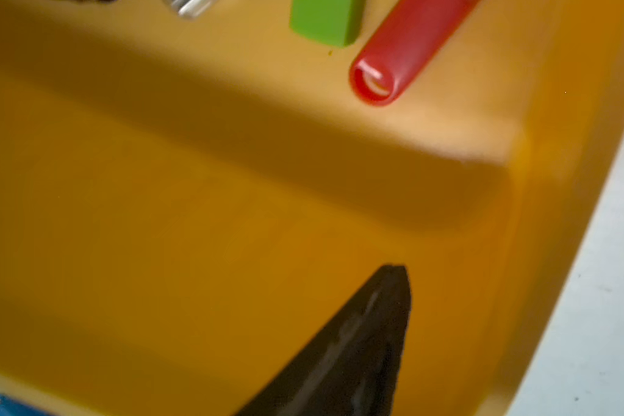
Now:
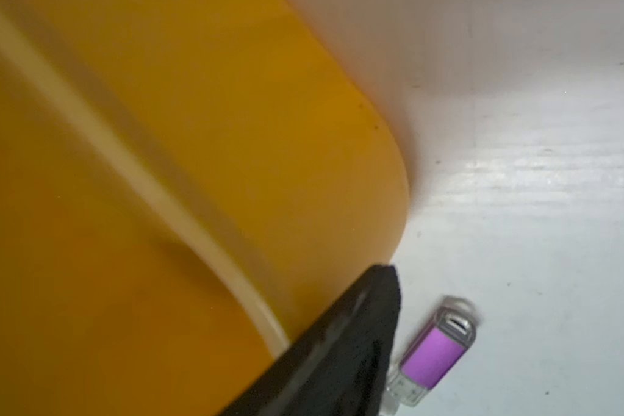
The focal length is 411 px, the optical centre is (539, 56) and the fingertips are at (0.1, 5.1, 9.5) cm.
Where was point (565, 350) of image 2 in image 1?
[613, 354]
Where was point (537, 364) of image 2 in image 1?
[577, 366]
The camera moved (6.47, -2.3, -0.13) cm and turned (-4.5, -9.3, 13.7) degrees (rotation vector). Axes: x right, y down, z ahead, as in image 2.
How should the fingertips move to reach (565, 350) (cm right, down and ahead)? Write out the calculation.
Same point in image 1: (613, 354)
Lens distortion: small
Without the rotation = (613, 354) rotated by (4.5, 9.3, -13.7) degrees = (745, 289)
Shift in x = 745 − 565 = 180 px
Pixels from centre = 745 − 539 = 206 px
Depth = (focal length × move right − pixels from centre × move ahead) / shift = (411 × 6.47 − 206 × (-0.13)) / 180 = (2659.17 − (-26.78)) / 180 = 2685.95 / 180 = 14.9 cm
Right of the camera ≈ 0.9 cm
Down from the camera ≈ 10.0 cm
From the fingertips = (right, down, depth) − fingertips = (0.9, 10.0, 14.9) − (0.1, 5.1, 9.5) = (0.8, 4.9, 5.4) cm
If I closed now, would that point be between the fingertips? no
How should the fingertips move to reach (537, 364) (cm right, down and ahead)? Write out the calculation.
Same point in image 1: (577, 366)
Lens distortion: small
Without the rotation = (577, 366) rotated by (4.5, 9.3, -13.7) degrees = (710, 305)
Shift in x = 710 − 537 = 173 px
Pixels from centre = 710 − 539 = 171 px
Depth = (focal length × move right − pixels from centre × move ahead) / shift = (411 × 6.47 − 171 × (-0.13)) / 173 = (2659.17 − (-22.23)) / 173 = 2681.4 / 173 = 15.5 cm
Right of the camera ≈ -0.1 cm
Down from the camera ≈ 10.9 cm
From the fingertips = (right, down, depth) − fingertips = (-0.1, 10.9, 15.5) − (0.1, 5.1, 9.5) = (-0.2, 5.8, 6.0) cm
If I closed now, would that point be between the fingertips? no
